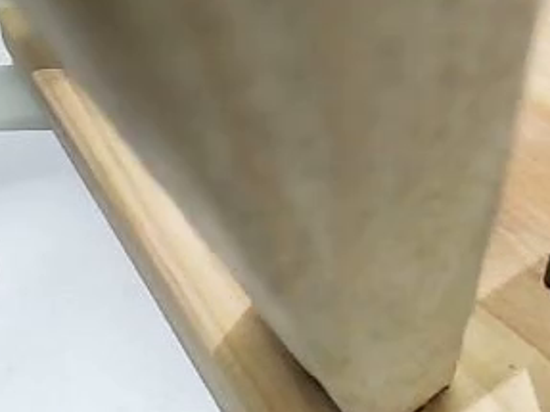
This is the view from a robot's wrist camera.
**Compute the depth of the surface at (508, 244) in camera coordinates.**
approx. 5.5 in

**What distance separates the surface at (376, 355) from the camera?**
approx. 3.1 in

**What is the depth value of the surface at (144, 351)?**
approx. 5.4 in

